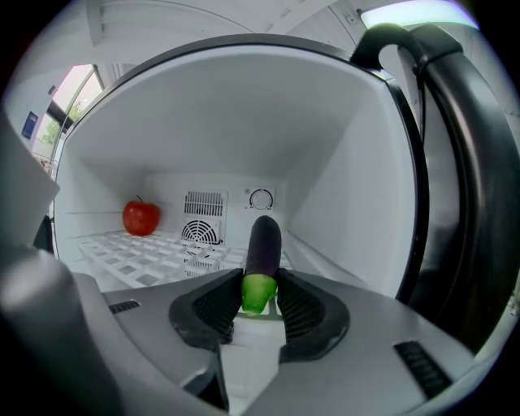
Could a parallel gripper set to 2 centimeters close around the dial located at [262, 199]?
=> No
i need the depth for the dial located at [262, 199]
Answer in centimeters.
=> 23.9 centimeters or so.
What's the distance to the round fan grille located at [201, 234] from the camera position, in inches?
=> It's 9.1 inches away.
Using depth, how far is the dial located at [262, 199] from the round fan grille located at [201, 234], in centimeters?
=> Best guess: 14.1 centimeters.
